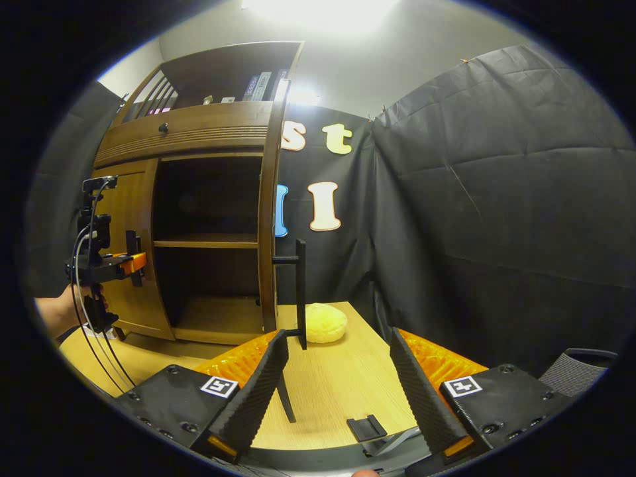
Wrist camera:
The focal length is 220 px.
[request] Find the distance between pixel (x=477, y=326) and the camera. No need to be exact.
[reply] about 20 inches
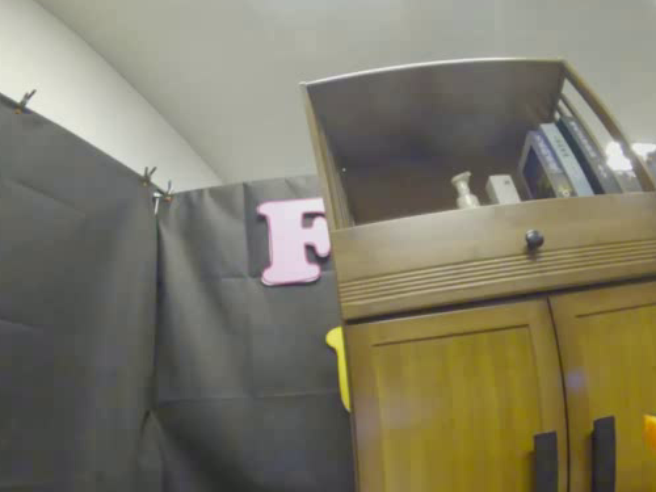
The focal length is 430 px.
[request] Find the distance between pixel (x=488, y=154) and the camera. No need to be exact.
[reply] about 44 inches
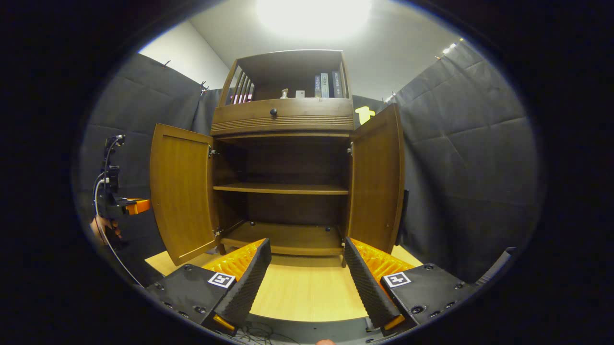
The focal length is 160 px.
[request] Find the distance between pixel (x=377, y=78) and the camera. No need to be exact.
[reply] about 51 inches
